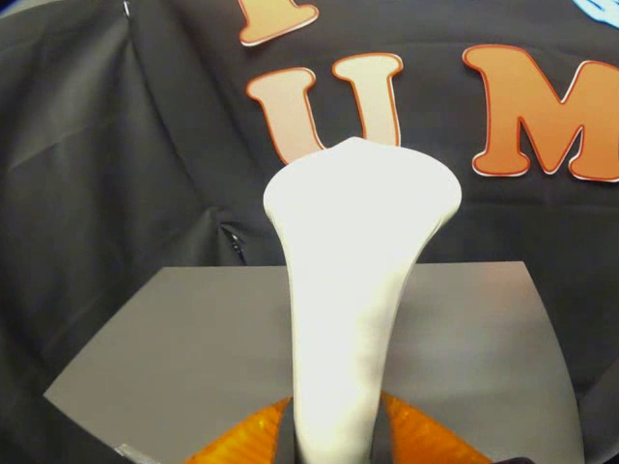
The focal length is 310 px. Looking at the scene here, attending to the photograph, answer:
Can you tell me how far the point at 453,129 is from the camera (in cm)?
53.0

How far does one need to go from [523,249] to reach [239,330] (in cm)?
62.2

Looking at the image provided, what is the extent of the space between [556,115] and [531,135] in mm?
79

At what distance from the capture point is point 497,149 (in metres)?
0.506

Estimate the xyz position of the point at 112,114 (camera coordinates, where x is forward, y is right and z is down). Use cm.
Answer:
(56.5, -46.4, -32.9)

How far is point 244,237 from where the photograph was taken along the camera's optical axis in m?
0.908

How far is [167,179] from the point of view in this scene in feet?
2.385

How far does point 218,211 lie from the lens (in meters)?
0.858

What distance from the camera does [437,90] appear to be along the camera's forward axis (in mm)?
498

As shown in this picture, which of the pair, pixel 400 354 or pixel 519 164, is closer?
pixel 400 354

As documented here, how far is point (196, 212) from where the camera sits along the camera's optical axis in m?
0.812

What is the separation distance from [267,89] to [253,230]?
0.453 metres

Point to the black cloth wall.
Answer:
(44, 181)

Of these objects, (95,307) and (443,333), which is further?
(95,307)

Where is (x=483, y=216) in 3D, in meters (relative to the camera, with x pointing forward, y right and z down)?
(0.592, 0.369, -0.046)

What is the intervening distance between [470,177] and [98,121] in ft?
2.706

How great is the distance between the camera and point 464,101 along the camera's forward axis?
0.486 metres

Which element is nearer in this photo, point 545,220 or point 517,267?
point 517,267

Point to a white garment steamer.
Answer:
[351, 230]
